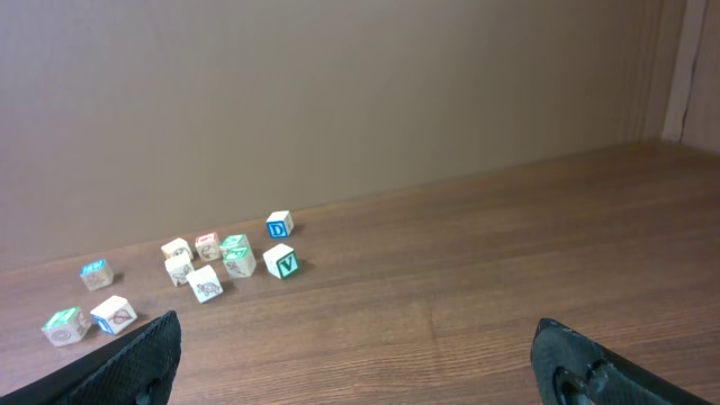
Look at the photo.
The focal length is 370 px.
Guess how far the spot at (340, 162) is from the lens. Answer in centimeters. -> 60.3 centimetres
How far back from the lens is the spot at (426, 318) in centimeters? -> 34.7 centimetres
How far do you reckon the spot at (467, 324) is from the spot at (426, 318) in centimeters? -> 3.7 centimetres
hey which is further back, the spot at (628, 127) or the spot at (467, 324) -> The spot at (628, 127)
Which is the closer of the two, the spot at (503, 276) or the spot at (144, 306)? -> The spot at (503, 276)
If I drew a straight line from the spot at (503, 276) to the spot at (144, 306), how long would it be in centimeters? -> 43.3 centimetres
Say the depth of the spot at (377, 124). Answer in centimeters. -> 58.0 centimetres
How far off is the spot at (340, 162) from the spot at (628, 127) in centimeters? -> 48.6 centimetres
